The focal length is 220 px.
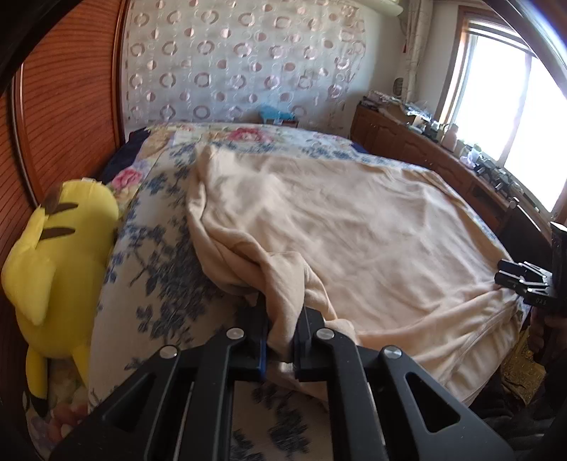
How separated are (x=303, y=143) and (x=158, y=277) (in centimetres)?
120.1

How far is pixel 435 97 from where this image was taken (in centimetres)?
135.4

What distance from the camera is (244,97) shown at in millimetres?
1685

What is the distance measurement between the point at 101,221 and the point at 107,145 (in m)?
0.744

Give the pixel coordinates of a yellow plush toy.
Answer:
[60,255]

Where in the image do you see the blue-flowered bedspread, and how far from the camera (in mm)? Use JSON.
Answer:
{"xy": [160, 255], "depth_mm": 170}

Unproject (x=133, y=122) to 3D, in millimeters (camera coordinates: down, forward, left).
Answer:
(-1068, 1492, 1397)

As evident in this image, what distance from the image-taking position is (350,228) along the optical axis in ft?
0.770

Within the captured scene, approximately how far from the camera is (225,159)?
28.3 cm

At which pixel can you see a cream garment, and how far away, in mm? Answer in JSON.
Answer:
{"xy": [354, 227], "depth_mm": 238}

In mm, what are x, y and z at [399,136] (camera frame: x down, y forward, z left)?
(-837, 1517, -993)

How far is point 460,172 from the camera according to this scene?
103.4 cm

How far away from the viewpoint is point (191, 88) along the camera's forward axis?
4.853 feet

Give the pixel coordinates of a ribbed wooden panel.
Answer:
(71,106)

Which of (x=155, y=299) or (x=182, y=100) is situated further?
(x=182, y=100)

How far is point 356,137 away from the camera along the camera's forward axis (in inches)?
81.91

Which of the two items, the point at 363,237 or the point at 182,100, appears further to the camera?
the point at 182,100

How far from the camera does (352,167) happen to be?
357 mm

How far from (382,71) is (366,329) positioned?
2636 millimetres

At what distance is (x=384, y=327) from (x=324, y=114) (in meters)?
2.233

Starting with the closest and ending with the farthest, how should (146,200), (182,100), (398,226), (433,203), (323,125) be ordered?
(146,200) < (398,226) < (433,203) < (182,100) < (323,125)
